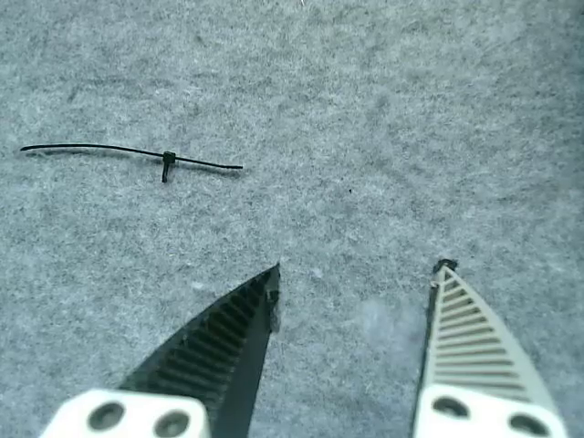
| depth to the spot at (x=123, y=189) (mm) | 191 |
| viewer distance to the spot at (x=222, y=39) (mm) | 192 |
| further back: the spot at (x=559, y=259) or the spot at (x=16, y=149) | spot at (x=16, y=149) |
| line length the spot at (x=380, y=230) to the spot at (x=123, y=189) (mm) | 118 |
